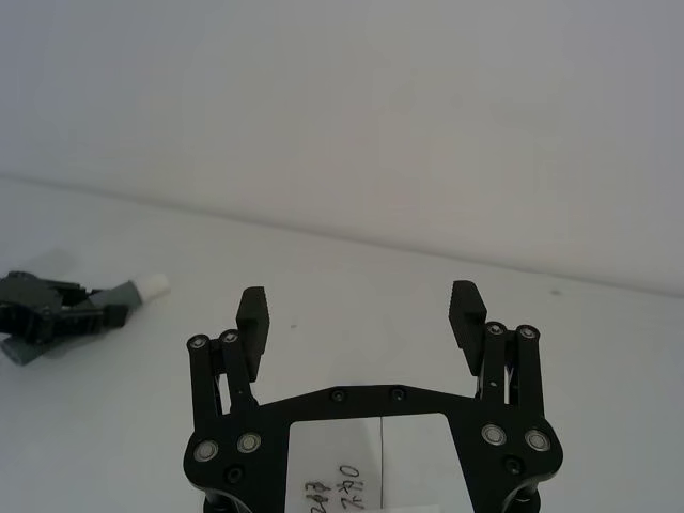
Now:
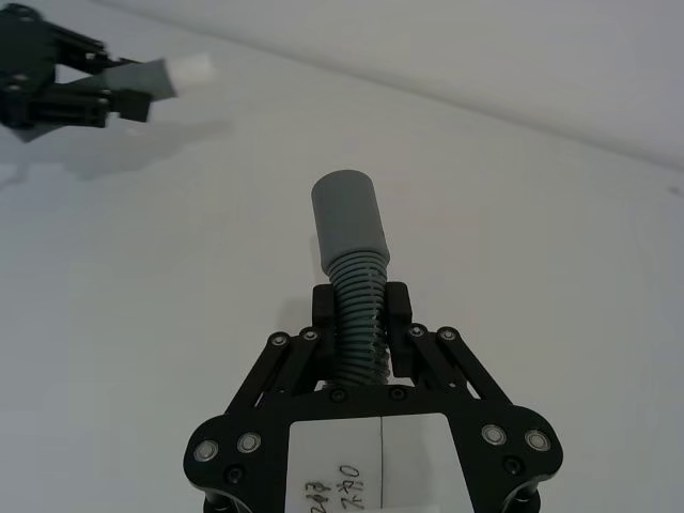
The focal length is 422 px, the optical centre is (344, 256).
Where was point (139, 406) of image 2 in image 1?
out of view
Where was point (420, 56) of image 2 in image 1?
[361, 234]
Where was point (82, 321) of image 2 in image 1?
[103, 486]
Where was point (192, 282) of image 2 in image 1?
hidden
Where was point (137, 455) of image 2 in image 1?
out of view
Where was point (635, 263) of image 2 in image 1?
[548, 378]
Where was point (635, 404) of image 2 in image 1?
[573, 492]
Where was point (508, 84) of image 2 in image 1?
[430, 250]
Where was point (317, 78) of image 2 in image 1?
[284, 256]
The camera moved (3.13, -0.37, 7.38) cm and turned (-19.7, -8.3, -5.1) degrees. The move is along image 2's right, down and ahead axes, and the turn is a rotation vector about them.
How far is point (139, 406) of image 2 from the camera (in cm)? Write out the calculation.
Match in image 1: out of view, so can't triangulate
Depth by eye ≈ 20.9 cm
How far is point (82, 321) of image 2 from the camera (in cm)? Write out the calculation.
Match in image 1: (103, 486)
Lens distortion: small
Corrected for the turn = (103, 486) rotated by (19.7, 8.3, 5.1) degrees = (188, 298)
Disparity in x = 188 - 82 = 106 px
Pixels from centre = 188 - 344 = -156 px
Depth = (focal length × move right - pixels from centre × move ahead) / disparity = (422 × 3.13 - (-156) × 7.38) / 106 = (1320.86 - (-1151.28)) / 106 = 2472.14 / 106 = 23.3 cm
